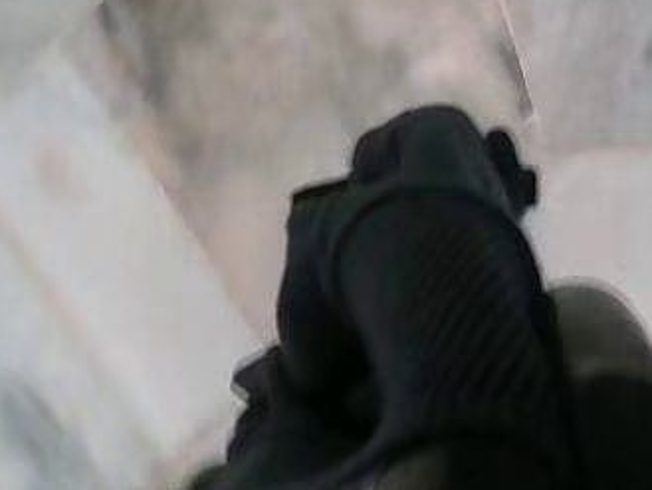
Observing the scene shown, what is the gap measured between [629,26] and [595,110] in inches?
2.92

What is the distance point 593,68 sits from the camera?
0.630 m

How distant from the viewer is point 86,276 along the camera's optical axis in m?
0.635

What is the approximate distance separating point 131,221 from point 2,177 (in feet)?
0.345

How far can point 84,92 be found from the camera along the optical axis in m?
0.652

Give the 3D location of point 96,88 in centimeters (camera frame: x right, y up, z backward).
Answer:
(-17.6, 12.0, -65.2)

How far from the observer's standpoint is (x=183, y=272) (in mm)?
629

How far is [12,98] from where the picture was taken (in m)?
0.655

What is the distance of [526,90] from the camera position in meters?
0.631

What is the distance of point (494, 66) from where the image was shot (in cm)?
63.6

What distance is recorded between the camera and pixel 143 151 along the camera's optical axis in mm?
643

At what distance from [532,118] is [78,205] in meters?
0.360

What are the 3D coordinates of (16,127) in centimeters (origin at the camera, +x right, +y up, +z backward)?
(-23.7, 8.8, -65.2)

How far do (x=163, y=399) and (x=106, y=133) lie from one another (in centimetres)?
21.0

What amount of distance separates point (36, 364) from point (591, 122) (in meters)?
0.470

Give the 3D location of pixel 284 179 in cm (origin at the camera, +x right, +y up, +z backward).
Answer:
(-3.0, 4.9, -63.2)

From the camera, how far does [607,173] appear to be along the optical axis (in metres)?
0.617
